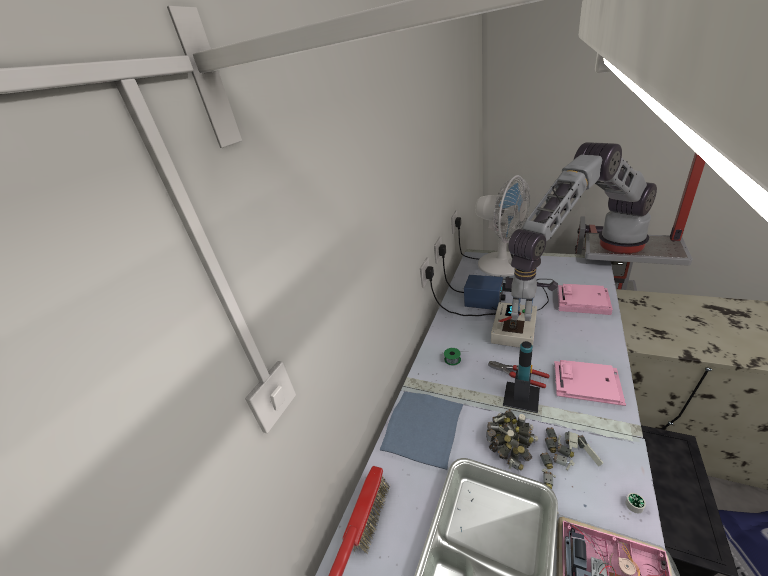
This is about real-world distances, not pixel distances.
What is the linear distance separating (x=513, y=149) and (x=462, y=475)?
1869 mm

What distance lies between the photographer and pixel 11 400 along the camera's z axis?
306mm

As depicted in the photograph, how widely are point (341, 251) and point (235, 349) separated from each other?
1.074 ft

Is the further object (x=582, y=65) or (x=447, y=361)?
(x=582, y=65)

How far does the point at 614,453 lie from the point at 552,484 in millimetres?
180

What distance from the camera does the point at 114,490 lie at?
390 millimetres

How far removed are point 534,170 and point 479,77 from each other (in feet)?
2.005

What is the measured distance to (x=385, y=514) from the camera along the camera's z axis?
798 mm

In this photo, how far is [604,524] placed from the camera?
71.9 centimetres

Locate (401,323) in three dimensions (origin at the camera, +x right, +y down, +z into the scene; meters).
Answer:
(0.057, 0.115, 1.158)

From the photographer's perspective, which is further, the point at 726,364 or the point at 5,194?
the point at 726,364

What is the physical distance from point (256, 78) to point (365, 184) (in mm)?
365

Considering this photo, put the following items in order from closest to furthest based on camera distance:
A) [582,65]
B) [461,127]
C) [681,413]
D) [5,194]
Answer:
[5,194], [681,413], [461,127], [582,65]

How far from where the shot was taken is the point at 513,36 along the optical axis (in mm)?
1813

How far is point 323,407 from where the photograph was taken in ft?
2.520

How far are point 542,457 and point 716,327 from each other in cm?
99.8

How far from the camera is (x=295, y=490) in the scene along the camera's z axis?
70.1cm

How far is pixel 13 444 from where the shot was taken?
31.0 centimetres

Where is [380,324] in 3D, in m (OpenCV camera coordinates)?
(-0.010, 0.103, 1.005)

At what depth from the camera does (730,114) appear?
2.2cm

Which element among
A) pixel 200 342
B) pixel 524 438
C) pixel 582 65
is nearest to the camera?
pixel 200 342

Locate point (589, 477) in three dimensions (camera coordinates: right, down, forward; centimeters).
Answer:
(45.9, 42.4, 79.8)

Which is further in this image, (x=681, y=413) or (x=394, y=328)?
(x=681, y=413)
